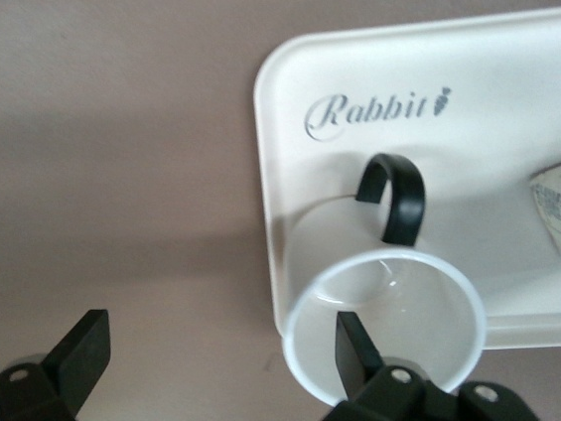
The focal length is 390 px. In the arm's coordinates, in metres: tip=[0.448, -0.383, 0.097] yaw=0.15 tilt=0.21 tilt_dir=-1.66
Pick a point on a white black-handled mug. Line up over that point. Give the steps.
White black-handled mug: pixel (383, 337)
Going straight down, the gripper lands at: (238, 233)
Offset right in the picture ≈ 0.092 m
Offset up in the picture ≈ -0.054 m
Picture right, in the arm's axes = (cos(yaw), sin(yaw)) = (cos(0.15), sin(0.15)) = (0.989, 0.149)
Picture up, in the arm's axes = (-sin(yaw), cos(yaw)) = (-0.149, 0.989)
Move = offset right · picture right + offset up · picture up = 0.092 · (0.989, 0.149) + (-0.054) · (-0.149, 0.989) = (0.099, -0.040) m
Goal = tip + move = (0.448, -0.383) + (0.099, -0.040) = (0.547, -0.423) m
Distance to move = √(0.099² + (-0.040)²) = 0.107 m
Already lined up (within 0.02 m)? 0.107 ≥ 0.02, so no
